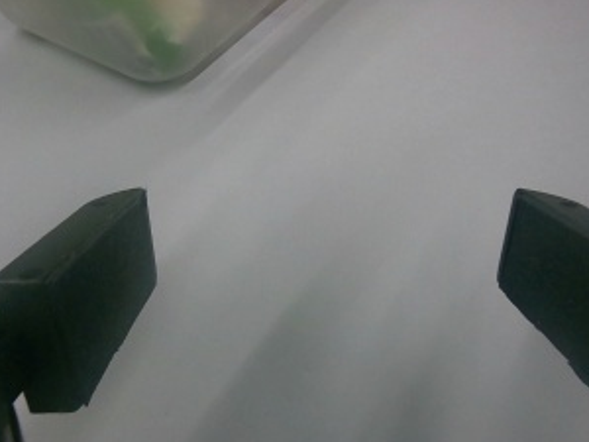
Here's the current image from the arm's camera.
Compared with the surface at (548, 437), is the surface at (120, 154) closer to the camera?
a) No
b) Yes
a) No
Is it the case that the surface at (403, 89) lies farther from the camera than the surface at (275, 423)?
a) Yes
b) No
a) Yes
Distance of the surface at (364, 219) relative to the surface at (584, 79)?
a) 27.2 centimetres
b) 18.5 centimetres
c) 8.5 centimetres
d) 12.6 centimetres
d) 12.6 centimetres
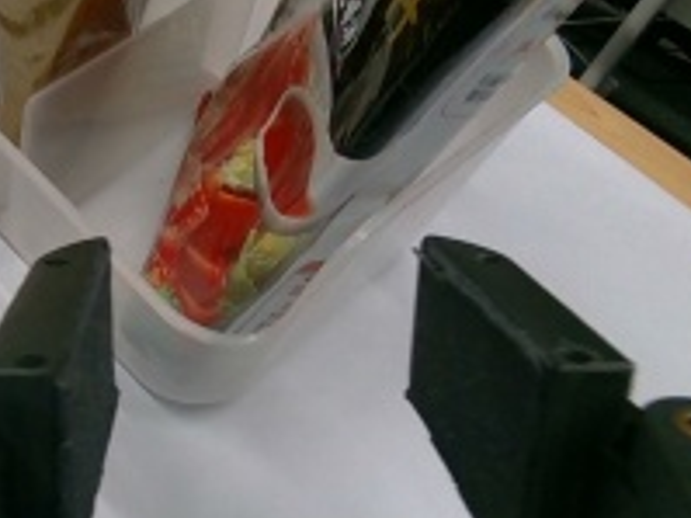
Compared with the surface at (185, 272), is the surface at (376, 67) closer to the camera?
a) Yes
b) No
a) Yes
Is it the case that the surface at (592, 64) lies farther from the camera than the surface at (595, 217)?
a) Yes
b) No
a) Yes
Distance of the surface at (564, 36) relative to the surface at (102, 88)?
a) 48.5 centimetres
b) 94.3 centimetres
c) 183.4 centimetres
c) 183.4 centimetres
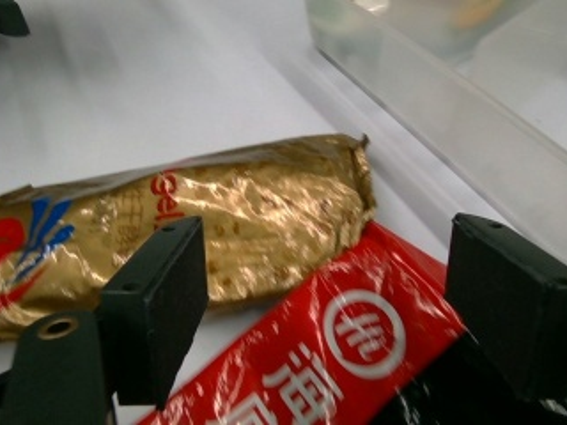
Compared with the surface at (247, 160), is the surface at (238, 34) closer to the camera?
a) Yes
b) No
b) No
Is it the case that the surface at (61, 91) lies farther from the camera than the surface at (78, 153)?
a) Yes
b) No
a) Yes
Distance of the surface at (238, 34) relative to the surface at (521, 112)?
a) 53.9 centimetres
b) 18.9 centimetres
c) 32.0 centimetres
b) 18.9 centimetres
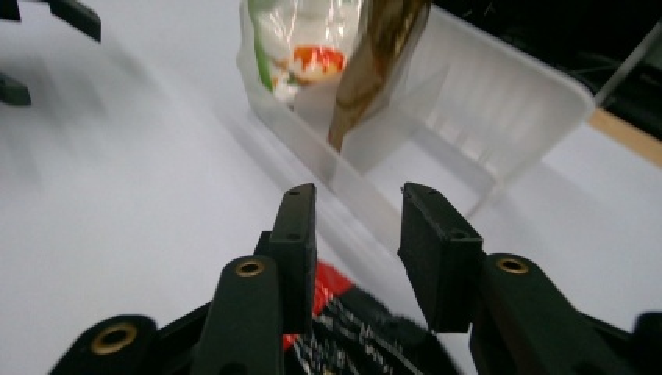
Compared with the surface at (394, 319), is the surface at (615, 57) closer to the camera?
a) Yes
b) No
b) No
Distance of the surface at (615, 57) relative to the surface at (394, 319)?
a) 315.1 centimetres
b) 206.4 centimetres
b) 206.4 centimetres
